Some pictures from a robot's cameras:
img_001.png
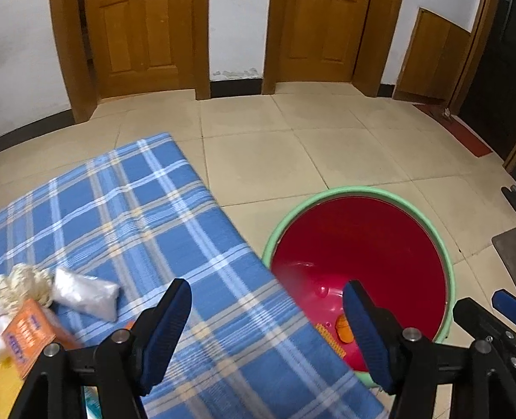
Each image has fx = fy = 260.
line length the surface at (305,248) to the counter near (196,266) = 8in.
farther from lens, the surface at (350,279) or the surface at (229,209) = The surface at (229,209).
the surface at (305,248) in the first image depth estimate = 16in.
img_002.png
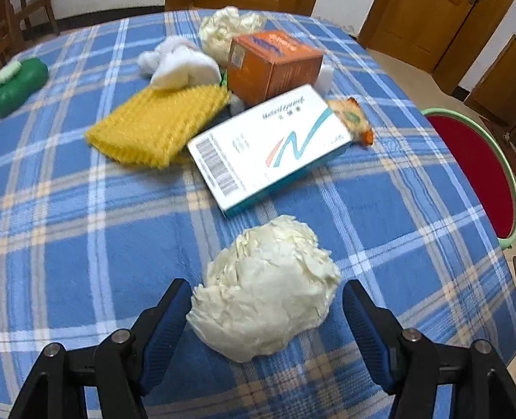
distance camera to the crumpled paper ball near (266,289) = 4in.
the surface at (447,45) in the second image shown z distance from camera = 58in.
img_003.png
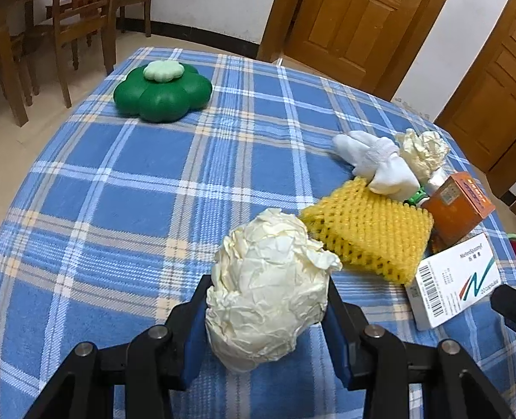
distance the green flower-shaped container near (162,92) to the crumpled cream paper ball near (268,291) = 8in.
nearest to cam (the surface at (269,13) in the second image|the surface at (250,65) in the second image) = The surface at (250,65) in the second image.
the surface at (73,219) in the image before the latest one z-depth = 5in.
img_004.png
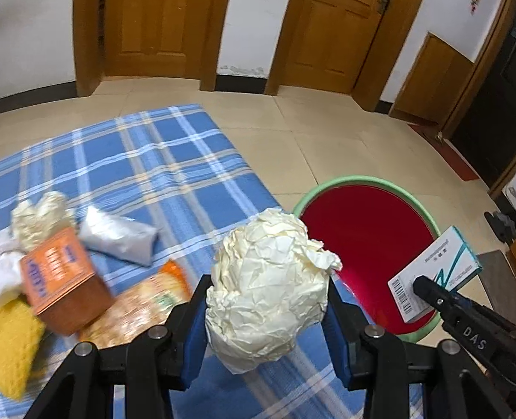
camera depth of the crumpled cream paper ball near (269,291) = 4in.
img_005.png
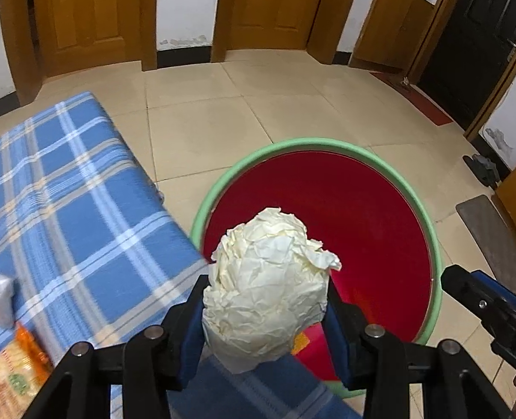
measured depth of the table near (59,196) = 7in.
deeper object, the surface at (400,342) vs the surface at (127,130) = The surface at (127,130).
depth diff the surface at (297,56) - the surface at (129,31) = 21in.
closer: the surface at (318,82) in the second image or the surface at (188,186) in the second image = The surface at (188,186) in the second image.
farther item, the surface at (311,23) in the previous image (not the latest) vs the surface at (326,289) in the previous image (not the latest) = The surface at (311,23) in the previous image (not the latest).
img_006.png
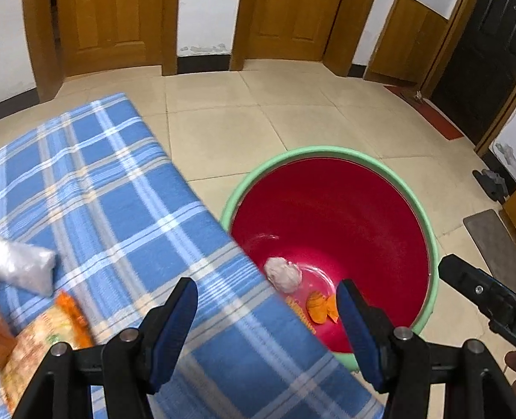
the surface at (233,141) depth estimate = 45in.
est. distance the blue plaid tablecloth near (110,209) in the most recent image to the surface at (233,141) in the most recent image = 39in.
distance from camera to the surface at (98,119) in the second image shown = 7in.
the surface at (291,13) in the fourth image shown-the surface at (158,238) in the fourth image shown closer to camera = The surface at (158,238) in the fourth image shown.
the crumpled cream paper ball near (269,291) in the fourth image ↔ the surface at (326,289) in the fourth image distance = 1in.
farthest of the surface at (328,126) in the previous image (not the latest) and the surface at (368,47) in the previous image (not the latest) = The surface at (368,47) in the previous image (not the latest).
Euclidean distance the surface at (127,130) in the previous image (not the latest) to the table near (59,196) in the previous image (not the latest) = 40in.
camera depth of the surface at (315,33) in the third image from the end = 64in.
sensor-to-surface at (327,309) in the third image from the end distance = 4in.
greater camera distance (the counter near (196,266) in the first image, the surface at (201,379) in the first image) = The counter near (196,266) in the first image.
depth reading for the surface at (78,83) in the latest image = 53in.
